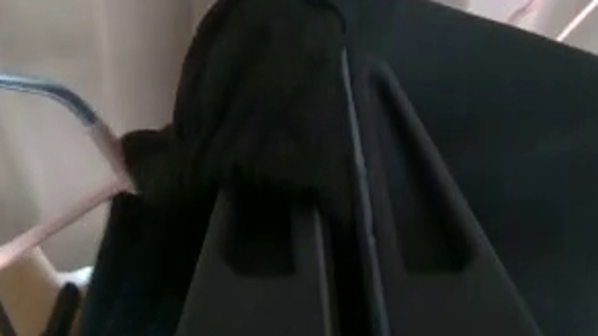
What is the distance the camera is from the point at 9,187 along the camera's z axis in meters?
1.070

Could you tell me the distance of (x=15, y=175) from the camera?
3.401ft

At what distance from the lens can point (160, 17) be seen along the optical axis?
2.390ft

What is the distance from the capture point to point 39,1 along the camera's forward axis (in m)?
0.729

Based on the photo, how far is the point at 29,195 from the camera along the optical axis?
3.537ft

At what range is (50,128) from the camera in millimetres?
923

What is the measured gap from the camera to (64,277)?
1.228 m

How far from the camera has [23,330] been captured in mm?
1190

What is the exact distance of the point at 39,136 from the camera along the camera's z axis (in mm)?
936
